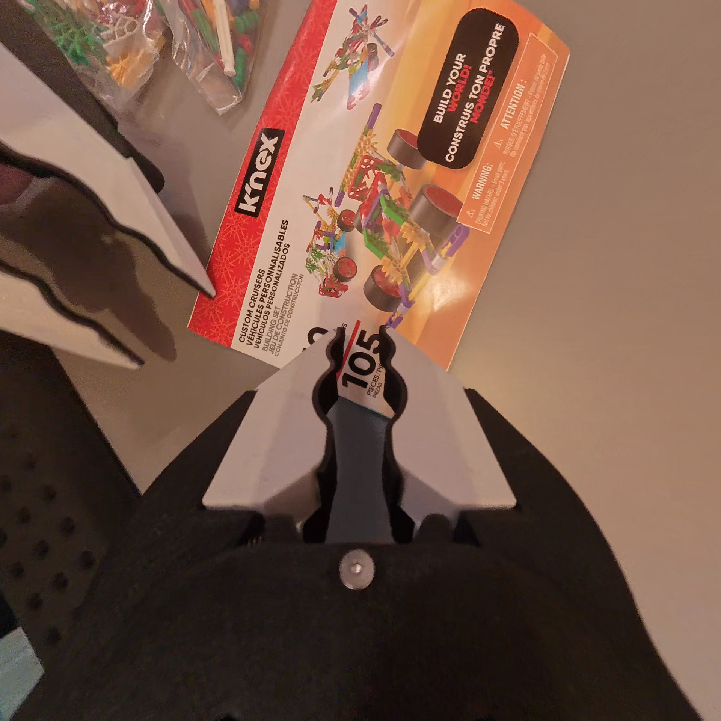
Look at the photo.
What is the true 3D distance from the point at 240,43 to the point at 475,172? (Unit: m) Straight line: 0.143m.
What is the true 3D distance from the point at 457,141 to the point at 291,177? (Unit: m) Straight line: 0.081m.
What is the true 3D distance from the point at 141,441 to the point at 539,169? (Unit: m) Straight line: 0.260m.
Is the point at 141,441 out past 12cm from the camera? yes
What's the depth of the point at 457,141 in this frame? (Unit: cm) 13.8cm or so.
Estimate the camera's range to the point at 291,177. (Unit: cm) Approximately 15.4cm.
